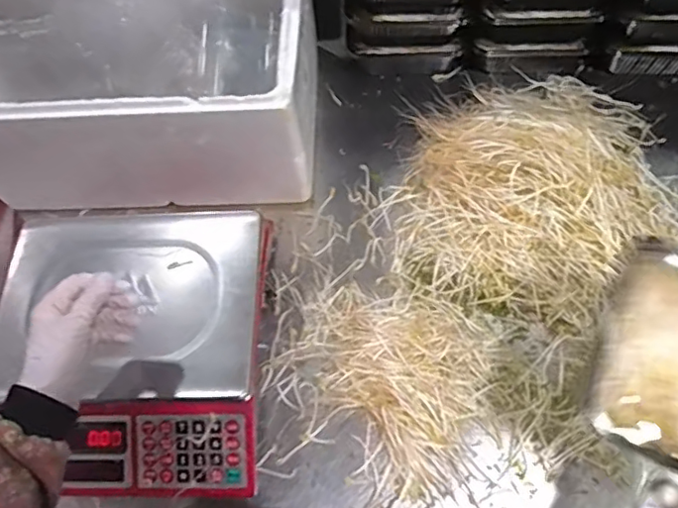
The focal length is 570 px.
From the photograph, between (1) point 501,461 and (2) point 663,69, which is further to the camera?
(2) point 663,69

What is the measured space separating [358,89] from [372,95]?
2.5 centimetres

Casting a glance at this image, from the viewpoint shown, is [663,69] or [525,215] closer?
[525,215]

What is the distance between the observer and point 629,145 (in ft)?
2.654

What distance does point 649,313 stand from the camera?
19.46 inches

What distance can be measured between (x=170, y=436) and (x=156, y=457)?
1.11 inches

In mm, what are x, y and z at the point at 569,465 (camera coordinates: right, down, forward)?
(255, 233, 651)

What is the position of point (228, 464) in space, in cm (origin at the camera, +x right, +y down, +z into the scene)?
(-11.7, 22.2, 62.0)

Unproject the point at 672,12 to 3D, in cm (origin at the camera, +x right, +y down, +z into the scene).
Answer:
(45.6, -33.1, 76.4)

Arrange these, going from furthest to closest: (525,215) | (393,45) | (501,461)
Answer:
(393,45) → (525,215) → (501,461)

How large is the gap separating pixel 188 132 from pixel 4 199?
0.332 meters

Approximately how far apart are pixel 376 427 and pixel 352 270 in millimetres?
199

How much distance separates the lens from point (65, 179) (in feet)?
2.464

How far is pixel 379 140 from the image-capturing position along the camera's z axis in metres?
0.864

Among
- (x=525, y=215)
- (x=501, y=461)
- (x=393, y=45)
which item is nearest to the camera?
(x=501, y=461)

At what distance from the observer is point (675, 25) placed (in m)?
0.783

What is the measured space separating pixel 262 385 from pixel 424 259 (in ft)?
0.849

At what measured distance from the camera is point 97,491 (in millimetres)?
630

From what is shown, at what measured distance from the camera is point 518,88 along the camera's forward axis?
0.868 metres

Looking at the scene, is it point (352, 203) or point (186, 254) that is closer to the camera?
point (186, 254)

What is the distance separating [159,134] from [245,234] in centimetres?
15.4

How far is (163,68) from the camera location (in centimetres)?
74.3

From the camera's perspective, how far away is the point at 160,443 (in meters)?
0.623
